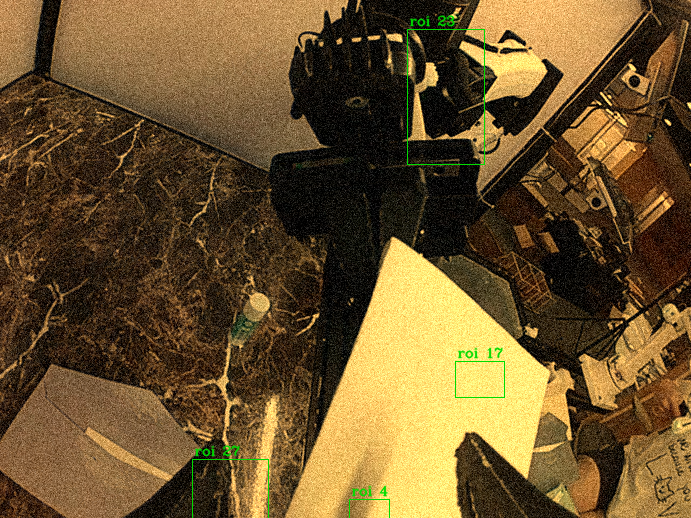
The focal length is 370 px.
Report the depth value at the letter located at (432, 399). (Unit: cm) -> 12.1
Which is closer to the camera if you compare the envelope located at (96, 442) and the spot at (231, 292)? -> envelope located at (96, 442)
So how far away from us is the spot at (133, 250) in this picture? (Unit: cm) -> 43.8
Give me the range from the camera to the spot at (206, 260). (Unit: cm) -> 49.3
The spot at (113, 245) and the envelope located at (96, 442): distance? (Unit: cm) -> 25.2
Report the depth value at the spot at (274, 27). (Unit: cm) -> 54.0
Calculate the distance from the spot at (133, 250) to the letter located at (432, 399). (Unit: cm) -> 44.0
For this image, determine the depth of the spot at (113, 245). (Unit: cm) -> 42.5
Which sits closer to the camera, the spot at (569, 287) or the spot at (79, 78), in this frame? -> spot at (79, 78)
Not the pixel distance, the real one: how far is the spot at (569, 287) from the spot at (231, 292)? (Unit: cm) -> 355.5
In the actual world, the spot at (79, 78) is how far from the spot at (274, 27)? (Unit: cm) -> 44.6
